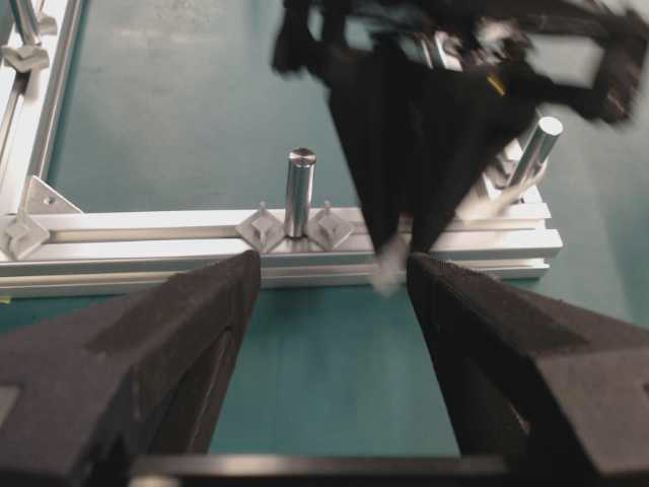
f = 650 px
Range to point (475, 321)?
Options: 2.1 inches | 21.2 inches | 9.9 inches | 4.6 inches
4.6 inches

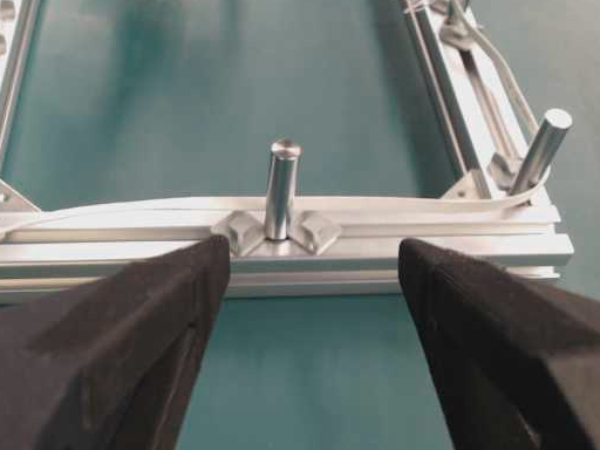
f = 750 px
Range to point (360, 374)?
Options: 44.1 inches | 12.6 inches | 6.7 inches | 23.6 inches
12.6 inches

